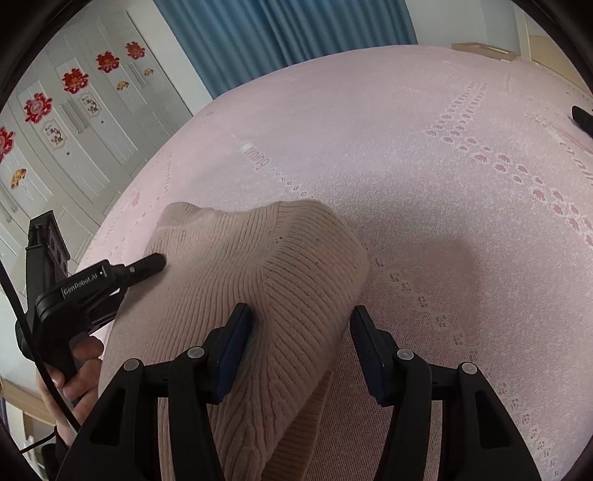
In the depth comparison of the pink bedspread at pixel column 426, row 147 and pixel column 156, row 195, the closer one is the pink bedspread at pixel column 426, row 147.
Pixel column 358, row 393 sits 4.3 inches from the camera.
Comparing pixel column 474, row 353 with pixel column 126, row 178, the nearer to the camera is pixel column 474, row 353.
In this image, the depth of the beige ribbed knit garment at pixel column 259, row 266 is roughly 4.9 inches.
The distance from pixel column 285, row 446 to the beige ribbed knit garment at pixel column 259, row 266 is 3.8 inches.
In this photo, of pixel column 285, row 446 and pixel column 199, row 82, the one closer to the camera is pixel column 285, row 446.
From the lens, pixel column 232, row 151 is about 15.0 inches away.
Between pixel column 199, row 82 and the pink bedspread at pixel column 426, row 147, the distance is 91.8 inches.
